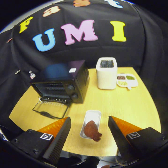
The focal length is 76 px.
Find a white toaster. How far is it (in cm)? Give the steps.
Location: (106, 72)
Edges: (96, 73), (117, 73)
Span in the image = 117 − 96 = 21 px
Real span ≈ 11.8 cm
Distance from the camera = focal length × real span / span in the image = 76 × 11.8 / 21 = 42.7 cm
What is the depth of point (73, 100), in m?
0.417
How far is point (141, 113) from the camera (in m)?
0.289
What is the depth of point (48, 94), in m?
0.517
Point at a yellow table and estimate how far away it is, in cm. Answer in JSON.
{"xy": [123, 105], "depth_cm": 36.3}
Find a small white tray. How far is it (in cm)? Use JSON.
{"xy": [92, 116], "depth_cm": 34.1}
